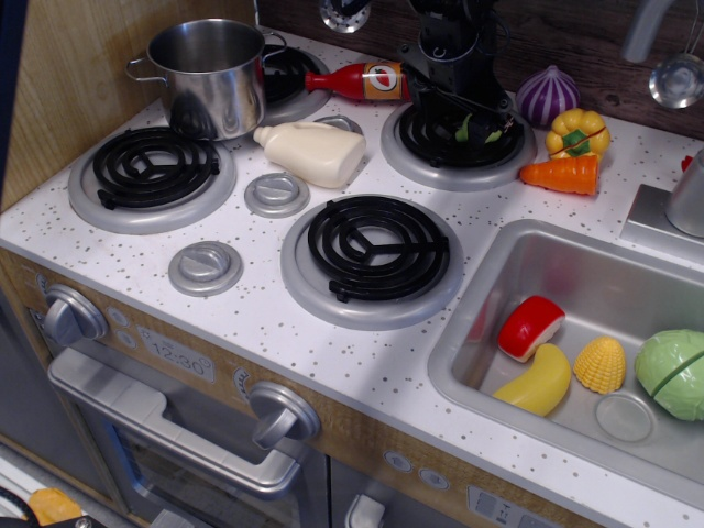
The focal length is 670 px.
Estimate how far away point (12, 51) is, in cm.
16.0
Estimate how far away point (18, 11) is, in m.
0.16
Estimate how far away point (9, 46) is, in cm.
15.9
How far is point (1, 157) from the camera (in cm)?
16.8
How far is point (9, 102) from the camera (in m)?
0.16
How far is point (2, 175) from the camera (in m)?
0.17
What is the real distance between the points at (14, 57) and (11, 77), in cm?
0.5
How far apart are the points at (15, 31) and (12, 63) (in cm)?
0.8
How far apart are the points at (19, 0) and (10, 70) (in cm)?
1.6
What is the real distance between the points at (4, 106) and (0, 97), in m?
0.003
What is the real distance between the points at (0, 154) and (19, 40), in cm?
2.8
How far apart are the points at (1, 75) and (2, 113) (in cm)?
0.9
